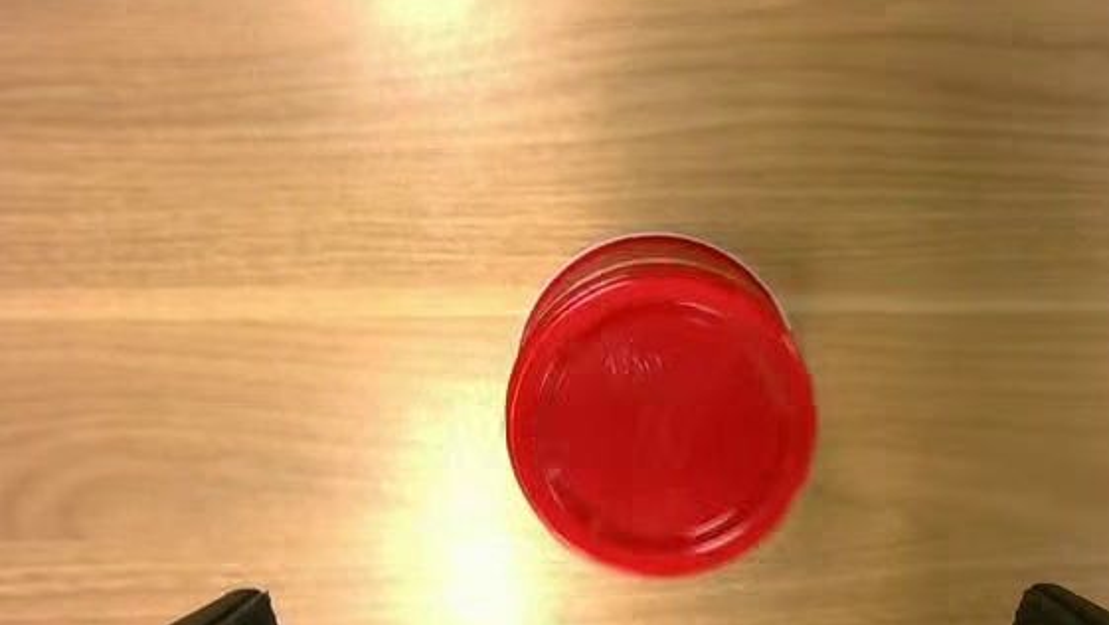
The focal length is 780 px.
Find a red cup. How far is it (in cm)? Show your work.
Position in the image: (661, 414)
Opposite edges: (507, 405), (813, 405)
Apparent size = 813 - 507 = 306 px
Real size: about 6.1 cm
Depth = focal length * real size / apparent size = 780 * 6.1 / 306 = 15.5 cm
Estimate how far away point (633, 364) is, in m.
0.153
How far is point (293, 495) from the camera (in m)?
0.271
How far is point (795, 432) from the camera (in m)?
0.154
